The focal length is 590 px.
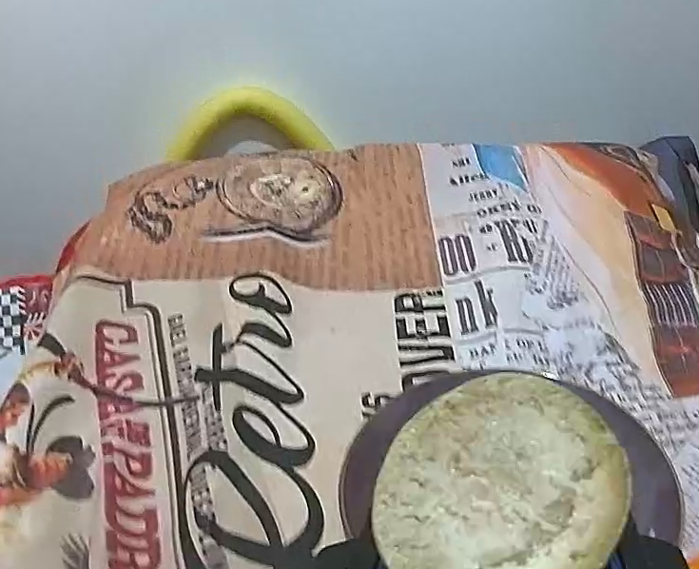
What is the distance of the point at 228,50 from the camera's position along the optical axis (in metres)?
1.232

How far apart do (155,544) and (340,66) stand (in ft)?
3.876

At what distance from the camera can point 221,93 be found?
126.8 centimetres

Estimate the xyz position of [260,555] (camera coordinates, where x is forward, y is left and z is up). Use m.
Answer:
(0.293, 0.055, -0.143)

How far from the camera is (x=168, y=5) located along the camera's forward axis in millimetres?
1152

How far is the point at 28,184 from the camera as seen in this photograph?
1.288 meters

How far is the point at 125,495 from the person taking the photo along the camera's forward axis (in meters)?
0.323

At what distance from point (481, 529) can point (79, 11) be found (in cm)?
138.6

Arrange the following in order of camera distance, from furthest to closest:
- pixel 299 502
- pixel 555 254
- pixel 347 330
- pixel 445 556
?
pixel 555 254 > pixel 347 330 > pixel 299 502 > pixel 445 556

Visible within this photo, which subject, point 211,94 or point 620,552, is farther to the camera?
point 211,94

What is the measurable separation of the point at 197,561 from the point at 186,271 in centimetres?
27.2

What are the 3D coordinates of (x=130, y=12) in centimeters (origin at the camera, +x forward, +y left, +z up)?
(114.3, 51.9, 59.7)

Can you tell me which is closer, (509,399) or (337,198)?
(509,399)

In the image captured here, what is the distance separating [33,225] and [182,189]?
3.317 ft

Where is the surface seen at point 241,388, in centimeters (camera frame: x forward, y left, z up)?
(39.4, 7.6, -6.9)

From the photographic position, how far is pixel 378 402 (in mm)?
399

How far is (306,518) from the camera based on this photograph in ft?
1.028

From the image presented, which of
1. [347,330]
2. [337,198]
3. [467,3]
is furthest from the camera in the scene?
[467,3]

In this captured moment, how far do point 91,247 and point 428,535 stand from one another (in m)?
0.507

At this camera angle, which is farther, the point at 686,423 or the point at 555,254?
the point at 555,254

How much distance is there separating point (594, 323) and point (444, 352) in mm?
125

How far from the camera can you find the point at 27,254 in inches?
54.29

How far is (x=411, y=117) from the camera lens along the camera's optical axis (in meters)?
1.383
